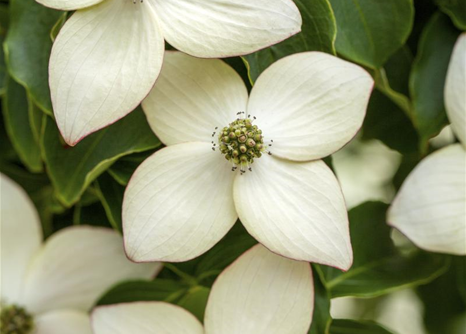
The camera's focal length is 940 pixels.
The pointed white petal at (79, 269) is approximately 2.7 centimeters in width.
Judging from the image, the pointed white petal at (79, 269) is about 4.7 centimeters long.
For the cornus kousa flower at (246, 158), the width is 8.0 centimeters.
